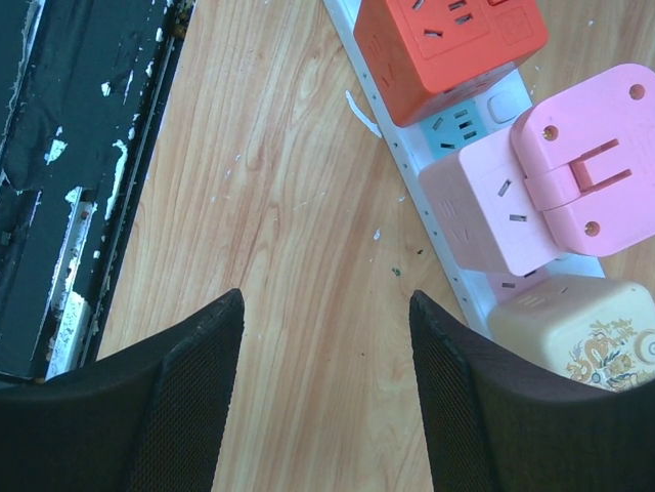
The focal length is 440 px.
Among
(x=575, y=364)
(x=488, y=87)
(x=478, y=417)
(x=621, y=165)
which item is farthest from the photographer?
(x=488, y=87)

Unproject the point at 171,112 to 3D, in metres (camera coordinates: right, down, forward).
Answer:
(-0.089, -0.076, 0.253)

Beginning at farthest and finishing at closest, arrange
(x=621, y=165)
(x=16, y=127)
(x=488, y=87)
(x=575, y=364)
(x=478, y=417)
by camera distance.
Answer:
(x=16, y=127) → (x=488, y=87) → (x=575, y=364) → (x=621, y=165) → (x=478, y=417)

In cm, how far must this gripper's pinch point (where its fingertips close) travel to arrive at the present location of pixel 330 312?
11.5

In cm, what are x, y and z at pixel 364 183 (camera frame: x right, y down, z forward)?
(2.3, -3.7, 26.3)

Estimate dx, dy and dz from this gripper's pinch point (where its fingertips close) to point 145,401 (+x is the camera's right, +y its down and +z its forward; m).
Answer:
(-0.031, 0.008, -0.073)

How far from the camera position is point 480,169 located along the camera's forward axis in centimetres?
17.7

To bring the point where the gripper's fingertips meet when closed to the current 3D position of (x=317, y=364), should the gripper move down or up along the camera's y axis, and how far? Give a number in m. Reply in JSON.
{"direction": "down", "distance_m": 0.052}

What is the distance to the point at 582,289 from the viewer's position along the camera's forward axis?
0.655 ft

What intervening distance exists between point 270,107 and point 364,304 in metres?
0.129

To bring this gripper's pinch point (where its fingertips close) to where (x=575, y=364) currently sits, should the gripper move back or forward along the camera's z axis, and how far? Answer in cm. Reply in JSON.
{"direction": "forward", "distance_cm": 3.2}

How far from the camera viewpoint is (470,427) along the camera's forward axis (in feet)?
0.247

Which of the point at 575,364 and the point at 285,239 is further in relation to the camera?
the point at 285,239

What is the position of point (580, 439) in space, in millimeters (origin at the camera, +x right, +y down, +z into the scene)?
(27, 21, 46)

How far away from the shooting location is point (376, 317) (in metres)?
0.265

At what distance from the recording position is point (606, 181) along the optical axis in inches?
6.49

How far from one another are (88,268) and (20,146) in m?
0.076

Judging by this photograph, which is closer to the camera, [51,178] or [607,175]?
[607,175]

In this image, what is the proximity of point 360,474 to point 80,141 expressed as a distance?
253mm

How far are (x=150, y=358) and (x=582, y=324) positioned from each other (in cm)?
17.1

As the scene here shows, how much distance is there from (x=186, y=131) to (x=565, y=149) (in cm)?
19.6

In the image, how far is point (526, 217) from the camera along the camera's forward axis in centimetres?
17.9

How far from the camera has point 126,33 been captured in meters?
0.251

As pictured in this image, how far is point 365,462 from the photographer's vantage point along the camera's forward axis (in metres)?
0.266

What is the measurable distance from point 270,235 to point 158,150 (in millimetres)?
80

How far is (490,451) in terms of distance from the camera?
6.5 centimetres

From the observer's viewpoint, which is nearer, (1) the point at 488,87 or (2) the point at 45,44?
(1) the point at 488,87
